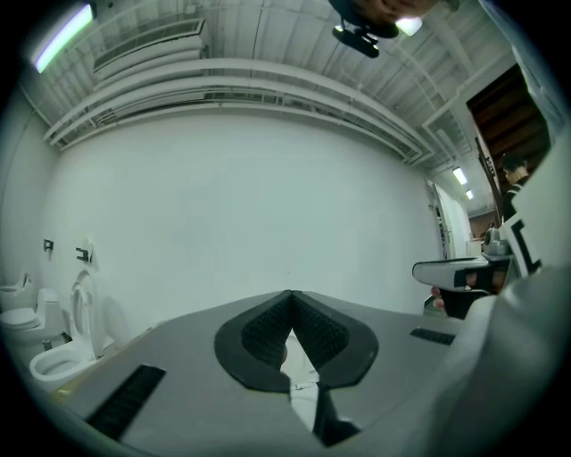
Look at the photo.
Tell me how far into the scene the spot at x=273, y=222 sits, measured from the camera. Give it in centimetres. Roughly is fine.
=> 88 cm
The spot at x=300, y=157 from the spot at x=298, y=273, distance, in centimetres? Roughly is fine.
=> 91 cm
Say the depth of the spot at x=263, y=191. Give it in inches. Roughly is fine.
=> 36 in
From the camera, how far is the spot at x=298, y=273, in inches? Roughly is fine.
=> 33 in
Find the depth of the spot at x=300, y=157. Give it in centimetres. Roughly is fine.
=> 104 cm
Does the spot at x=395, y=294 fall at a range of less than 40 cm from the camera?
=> no
